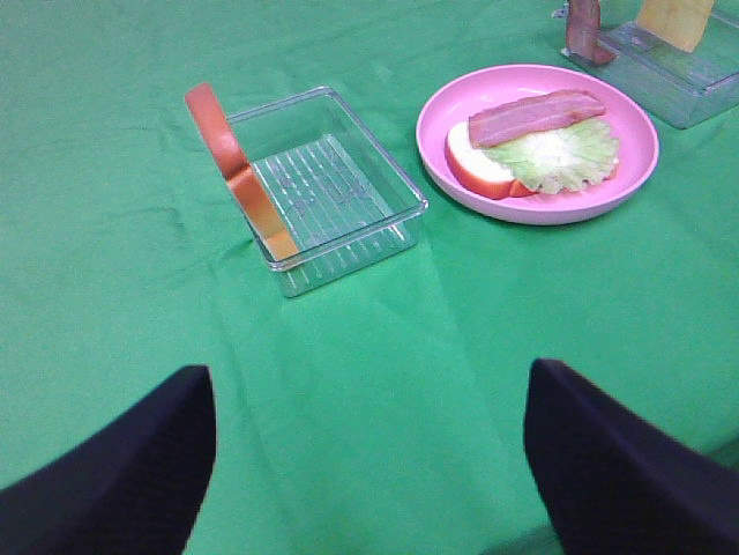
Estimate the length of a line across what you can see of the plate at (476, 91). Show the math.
Real size ~ 20.6 cm
Edges: (418, 145), (657, 145)
Apparent size = 657 - 418 = 239 px
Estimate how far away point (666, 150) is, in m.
0.535
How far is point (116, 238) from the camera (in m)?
0.498
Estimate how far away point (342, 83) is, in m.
0.640
